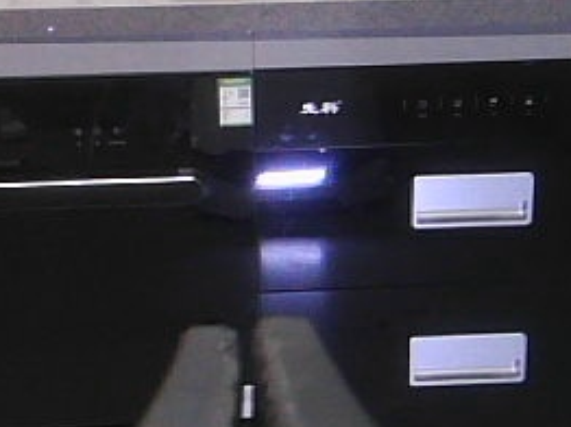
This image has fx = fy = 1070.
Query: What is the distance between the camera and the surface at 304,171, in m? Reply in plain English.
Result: The distance between the lens and the surface at 304,171 is 1.431 m.
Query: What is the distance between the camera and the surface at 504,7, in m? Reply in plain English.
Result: The distance between the lens and the surface at 504,7 is 1.366 m.
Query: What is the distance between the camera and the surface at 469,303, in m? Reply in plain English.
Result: The distance between the lens and the surface at 469,303 is 1.523 m.
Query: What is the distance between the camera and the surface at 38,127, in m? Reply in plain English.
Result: The distance between the lens and the surface at 38,127 is 1.375 m.
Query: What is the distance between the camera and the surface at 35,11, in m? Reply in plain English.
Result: The distance between the lens and the surface at 35,11 is 1.321 m.
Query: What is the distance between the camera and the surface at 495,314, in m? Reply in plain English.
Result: The distance between the lens and the surface at 495,314 is 1.532 m.
